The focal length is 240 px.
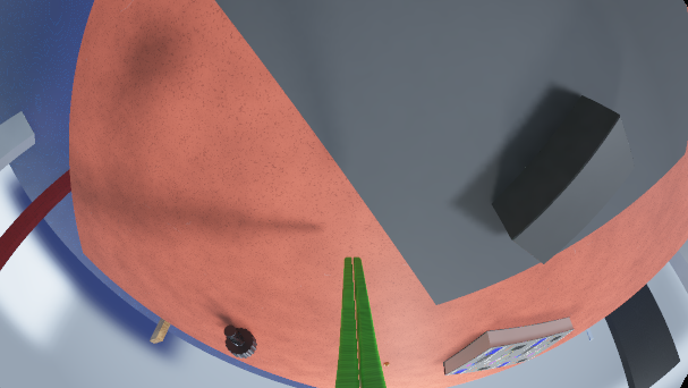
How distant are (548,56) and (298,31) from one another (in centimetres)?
14.1

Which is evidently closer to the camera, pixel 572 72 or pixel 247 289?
pixel 572 72

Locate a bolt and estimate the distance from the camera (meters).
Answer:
(240,343), 0.294 meters

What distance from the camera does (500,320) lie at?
26.2cm

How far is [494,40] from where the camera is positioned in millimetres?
93

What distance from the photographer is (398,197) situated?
156 mm

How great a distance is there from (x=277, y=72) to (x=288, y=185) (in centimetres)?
7.2

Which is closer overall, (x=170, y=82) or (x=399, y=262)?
(x=170, y=82)

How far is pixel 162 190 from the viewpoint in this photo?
0.560ft

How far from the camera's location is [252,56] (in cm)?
11.0

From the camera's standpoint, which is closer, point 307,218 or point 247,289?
point 307,218

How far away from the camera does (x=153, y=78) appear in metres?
0.115

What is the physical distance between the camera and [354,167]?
0.477ft

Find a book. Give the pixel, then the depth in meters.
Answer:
(503, 342), 0.264 meters

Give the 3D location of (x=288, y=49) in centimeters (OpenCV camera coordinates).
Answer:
(-2.8, -7.4, 10.8)

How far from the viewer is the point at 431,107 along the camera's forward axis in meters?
0.120

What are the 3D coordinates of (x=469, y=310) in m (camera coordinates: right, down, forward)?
(0.149, 0.137, 0.241)

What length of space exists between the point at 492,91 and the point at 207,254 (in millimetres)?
269

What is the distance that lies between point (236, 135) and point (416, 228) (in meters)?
0.137
